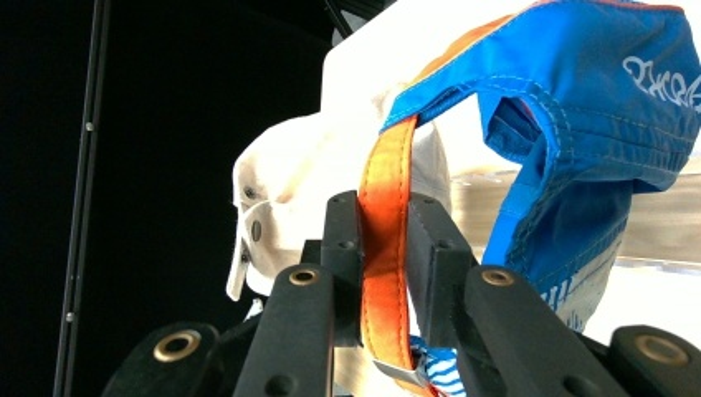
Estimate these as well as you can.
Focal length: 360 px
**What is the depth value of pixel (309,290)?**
about 66mm

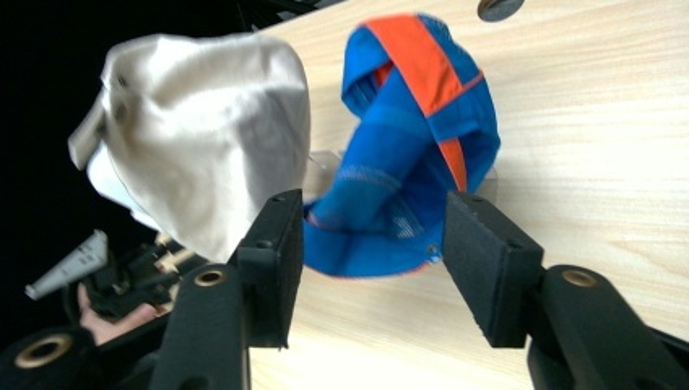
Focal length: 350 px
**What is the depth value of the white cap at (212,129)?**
about 256mm

